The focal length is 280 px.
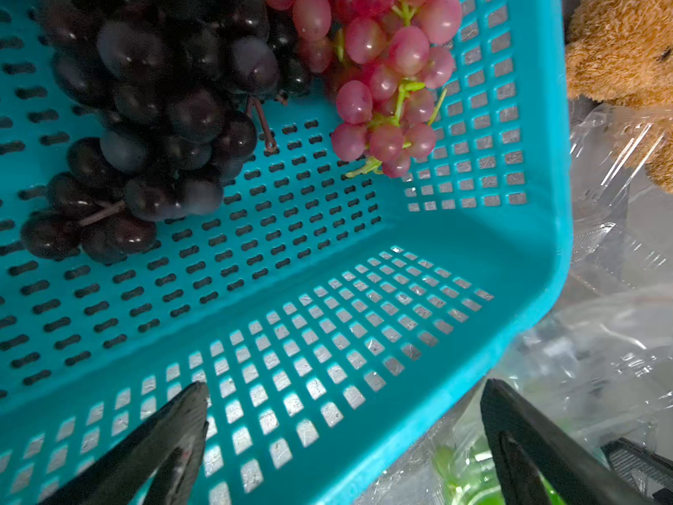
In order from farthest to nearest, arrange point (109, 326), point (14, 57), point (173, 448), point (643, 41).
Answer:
point (643, 41) → point (109, 326) → point (14, 57) → point (173, 448)

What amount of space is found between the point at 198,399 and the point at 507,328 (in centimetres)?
12.4

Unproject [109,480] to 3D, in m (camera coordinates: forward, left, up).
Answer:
(0.062, 0.047, -0.044)

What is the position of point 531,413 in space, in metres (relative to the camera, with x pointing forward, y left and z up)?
(0.075, -0.052, -0.040)

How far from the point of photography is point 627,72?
26.4 centimetres

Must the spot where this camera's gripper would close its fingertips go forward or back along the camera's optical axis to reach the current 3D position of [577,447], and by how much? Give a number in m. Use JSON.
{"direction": "back", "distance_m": 0.033}

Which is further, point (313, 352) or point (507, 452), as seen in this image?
point (313, 352)

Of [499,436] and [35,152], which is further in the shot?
[35,152]

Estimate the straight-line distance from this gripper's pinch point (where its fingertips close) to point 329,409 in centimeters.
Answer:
2.0

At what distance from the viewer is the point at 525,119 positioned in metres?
0.130

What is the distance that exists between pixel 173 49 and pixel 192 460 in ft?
0.424

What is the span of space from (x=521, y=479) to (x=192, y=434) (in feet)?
0.318

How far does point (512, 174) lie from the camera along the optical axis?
0.143 meters

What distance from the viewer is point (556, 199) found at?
0.132 metres

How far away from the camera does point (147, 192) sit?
11.5cm

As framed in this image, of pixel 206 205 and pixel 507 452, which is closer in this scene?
pixel 507 452

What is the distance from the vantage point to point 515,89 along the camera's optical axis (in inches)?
5.07

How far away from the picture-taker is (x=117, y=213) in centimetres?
12.3

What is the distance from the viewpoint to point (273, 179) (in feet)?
0.554

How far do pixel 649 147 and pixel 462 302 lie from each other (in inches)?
14.39

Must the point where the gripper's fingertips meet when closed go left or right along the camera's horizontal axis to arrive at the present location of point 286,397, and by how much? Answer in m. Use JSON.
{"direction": "left", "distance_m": 0.025}

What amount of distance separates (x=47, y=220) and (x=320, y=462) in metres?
0.140

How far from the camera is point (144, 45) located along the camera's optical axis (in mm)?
94

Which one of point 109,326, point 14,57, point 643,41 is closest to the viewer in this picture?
point 14,57

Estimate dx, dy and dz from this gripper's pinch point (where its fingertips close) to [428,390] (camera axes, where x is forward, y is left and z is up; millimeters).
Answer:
(12, -32, -2)

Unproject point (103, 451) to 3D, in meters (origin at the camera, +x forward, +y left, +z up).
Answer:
(0.115, 0.090, -0.072)

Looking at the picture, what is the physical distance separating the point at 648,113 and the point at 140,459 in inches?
19.66
